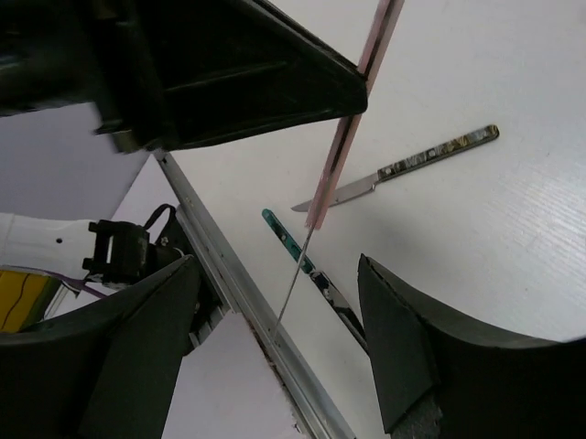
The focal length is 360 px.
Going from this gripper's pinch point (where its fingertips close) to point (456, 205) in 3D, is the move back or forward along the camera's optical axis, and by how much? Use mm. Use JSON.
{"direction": "forward", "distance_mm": 173}

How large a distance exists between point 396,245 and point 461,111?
0.470ft

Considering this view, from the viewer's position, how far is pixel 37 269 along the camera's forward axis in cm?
40.3

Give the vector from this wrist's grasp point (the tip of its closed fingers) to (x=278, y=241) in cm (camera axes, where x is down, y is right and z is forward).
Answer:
(0.5, -1.2, 30.3)

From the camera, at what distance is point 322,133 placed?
45.0 centimetres

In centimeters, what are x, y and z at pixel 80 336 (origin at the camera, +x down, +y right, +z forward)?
(2.1, -4.1, 6.9)

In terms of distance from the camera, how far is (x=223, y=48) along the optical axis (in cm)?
13.7

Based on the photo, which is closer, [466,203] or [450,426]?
[450,426]

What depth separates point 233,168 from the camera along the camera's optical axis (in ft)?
1.817

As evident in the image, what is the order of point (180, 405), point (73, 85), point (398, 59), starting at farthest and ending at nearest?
point (180, 405) > point (398, 59) > point (73, 85)

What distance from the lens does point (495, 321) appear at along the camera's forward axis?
28.0 centimetres

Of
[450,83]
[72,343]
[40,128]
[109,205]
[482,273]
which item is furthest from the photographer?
[109,205]

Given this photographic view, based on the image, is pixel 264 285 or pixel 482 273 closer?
pixel 482 273

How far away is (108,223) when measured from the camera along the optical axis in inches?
17.72

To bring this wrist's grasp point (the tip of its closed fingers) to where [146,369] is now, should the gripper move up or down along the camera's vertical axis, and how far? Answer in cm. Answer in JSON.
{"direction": "down", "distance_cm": 2.3}

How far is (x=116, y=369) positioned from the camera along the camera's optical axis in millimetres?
80

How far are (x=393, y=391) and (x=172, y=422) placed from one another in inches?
19.29

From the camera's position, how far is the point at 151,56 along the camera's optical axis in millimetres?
130

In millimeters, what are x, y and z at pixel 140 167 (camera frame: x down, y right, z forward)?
(-121, -323, 755)

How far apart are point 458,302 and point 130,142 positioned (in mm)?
278

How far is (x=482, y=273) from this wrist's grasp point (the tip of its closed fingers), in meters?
0.220

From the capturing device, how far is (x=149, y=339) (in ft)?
0.324

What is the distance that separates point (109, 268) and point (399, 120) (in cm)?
37.8

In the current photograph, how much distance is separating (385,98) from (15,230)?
433 millimetres

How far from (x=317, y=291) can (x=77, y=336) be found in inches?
13.35

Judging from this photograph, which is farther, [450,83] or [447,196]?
[450,83]

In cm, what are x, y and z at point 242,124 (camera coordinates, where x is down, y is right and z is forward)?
(-4.2, -2.2, 15.1)
